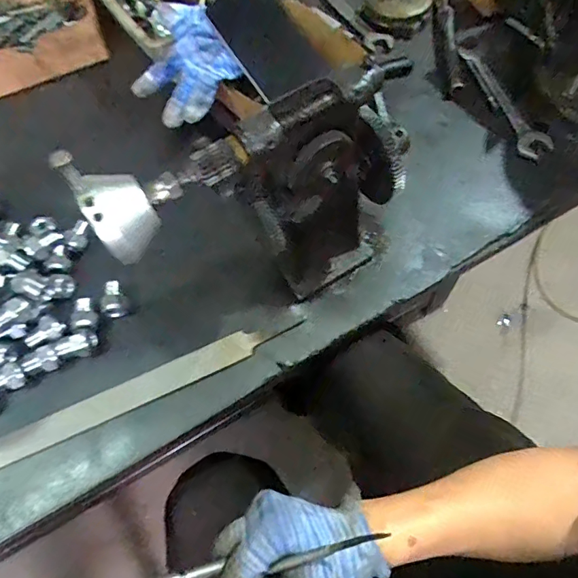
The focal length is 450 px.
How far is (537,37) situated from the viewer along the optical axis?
491 mm

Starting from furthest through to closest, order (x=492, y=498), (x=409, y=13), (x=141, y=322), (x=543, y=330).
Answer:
(x=543, y=330) → (x=409, y=13) → (x=141, y=322) → (x=492, y=498)

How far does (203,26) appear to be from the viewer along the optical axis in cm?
46.5

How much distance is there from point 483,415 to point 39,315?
0.416 metres

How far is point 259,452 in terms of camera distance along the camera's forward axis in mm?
820

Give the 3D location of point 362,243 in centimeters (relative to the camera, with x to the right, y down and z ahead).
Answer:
(6.8, -4.2, 41.7)

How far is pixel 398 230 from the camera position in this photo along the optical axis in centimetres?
42.9

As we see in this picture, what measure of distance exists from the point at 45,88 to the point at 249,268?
35.7 cm

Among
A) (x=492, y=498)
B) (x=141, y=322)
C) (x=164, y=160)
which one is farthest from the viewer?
(x=164, y=160)

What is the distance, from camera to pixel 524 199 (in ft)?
1.444

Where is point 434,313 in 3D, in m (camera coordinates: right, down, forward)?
(0.323, 0.055, 1.006)

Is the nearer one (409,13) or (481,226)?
(481,226)

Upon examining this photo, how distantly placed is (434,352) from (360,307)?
699 mm

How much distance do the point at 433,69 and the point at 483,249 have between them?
8.74 inches

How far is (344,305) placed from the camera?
1.320ft

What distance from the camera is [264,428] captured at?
32.10 inches

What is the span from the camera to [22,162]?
56.7 cm

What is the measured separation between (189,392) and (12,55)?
44.4 centimetres

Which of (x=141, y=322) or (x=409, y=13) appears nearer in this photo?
(x=141, y=322)

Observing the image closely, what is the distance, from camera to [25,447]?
0.361m

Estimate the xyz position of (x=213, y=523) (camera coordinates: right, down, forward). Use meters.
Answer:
(-0.077, 0.238, 0.460)

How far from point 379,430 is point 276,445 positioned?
0.437m

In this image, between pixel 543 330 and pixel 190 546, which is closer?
pixel 190 546
